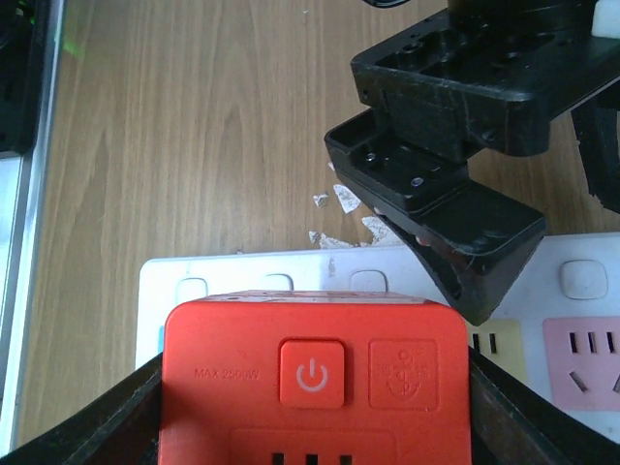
Would you say the surface at 343,367 sits under 0.05 meters away from the camera? (yes/no)
No

Next, the distance between the surface at 182,205 and the white power strip at 593,312. Report lengths in m. Leave out the unit.
0.207

The white power strip at 593,312 and the red plug at 315,350: which of them is farther from the lens?
white power strip

Which sits in front relative to the camera, the table at 195,127 or the surface at 442,119?
surface at 442,119

